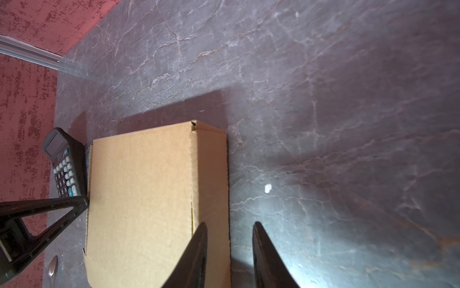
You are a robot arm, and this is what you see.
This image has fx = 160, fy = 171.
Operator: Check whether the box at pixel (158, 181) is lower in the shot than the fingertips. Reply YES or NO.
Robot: NO
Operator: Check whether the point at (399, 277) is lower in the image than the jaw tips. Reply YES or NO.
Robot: YES
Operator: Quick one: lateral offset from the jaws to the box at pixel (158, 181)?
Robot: 5.8 centimetres left
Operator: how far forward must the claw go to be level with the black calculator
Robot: Around 22.5 centimetres
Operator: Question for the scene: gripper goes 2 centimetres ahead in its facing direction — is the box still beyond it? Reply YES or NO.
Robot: YES
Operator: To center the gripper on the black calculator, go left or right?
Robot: Left
